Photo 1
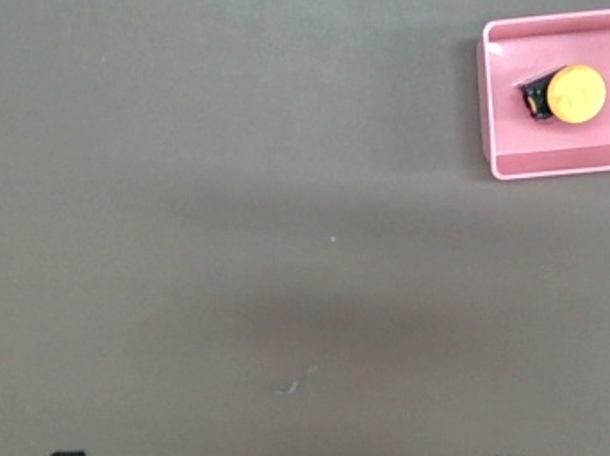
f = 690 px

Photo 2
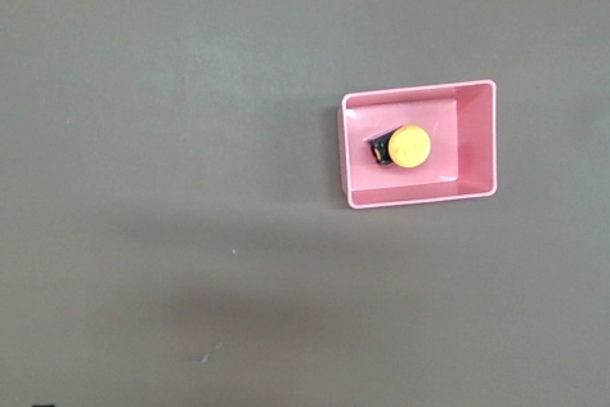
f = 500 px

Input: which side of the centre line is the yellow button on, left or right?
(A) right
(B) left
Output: A
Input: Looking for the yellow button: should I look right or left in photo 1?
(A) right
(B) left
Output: A
